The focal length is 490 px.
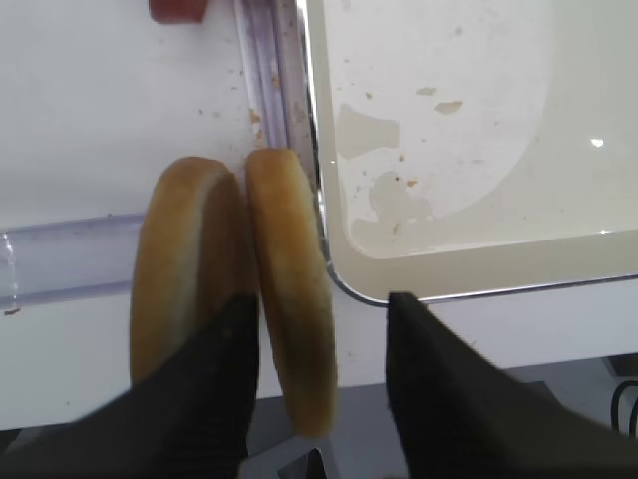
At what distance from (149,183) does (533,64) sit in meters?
0.162

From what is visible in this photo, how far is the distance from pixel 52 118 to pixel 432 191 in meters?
0.155

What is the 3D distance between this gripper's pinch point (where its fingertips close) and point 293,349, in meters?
0.009

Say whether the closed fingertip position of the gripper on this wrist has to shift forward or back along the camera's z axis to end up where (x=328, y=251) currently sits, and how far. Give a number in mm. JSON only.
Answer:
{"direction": "forward", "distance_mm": 79}

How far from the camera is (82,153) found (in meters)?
0.194

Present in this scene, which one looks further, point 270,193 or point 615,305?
point 615,305

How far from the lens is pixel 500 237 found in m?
0.221

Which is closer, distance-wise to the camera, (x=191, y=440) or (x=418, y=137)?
(x=191, y=440)

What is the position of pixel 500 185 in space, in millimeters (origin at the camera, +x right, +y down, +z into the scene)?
(78, -13, 212)

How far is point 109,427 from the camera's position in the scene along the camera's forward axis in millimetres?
64

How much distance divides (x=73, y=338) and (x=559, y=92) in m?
0.236

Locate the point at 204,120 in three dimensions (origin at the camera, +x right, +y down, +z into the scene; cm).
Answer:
(-4.6, -3.8, 19.4)

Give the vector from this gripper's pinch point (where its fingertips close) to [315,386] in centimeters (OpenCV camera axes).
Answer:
(-0.2, 1.6, 0.5)

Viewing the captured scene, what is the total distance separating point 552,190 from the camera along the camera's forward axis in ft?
0.705

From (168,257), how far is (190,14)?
7.7cm

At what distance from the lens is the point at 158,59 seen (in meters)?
0.185

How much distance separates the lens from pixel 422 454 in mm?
90

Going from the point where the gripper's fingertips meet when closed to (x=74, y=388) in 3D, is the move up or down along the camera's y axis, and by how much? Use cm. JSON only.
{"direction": "down", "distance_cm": 5.3}

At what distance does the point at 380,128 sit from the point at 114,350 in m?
0.157

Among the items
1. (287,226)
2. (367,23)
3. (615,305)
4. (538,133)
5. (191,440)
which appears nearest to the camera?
(191,440)

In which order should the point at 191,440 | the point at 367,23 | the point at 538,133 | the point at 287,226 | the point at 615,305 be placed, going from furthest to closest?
the point at 615,305 → the point at 538,133 → the point at 367,23 → the point at 287,226 → the point at 191,440

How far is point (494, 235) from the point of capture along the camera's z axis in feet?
0.724

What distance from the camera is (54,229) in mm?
204

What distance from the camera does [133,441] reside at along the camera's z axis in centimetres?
6.0

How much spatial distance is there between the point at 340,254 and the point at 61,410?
15.6 centimetres

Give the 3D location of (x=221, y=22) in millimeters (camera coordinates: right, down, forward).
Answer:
(-37, -72, 182)
